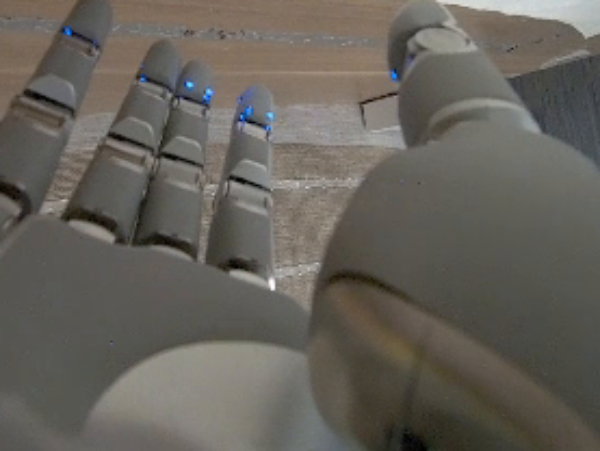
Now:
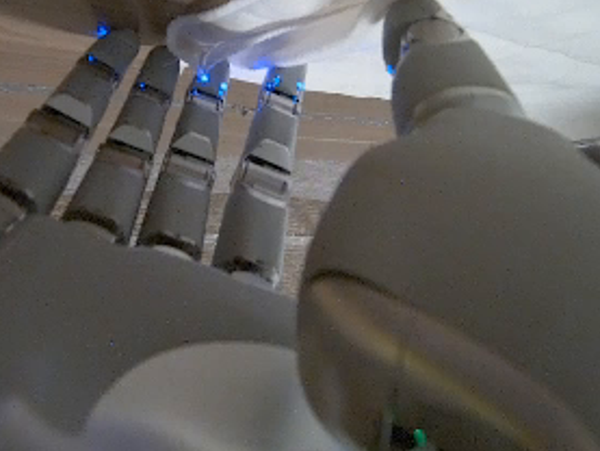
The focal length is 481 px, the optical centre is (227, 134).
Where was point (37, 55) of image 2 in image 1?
out of view
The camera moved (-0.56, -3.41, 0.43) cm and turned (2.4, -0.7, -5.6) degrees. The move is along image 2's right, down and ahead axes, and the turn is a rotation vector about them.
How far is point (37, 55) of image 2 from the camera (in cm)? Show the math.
Match in image 1: out of view, so can't triangulate
Estimated depth ≈ 20.8 cm
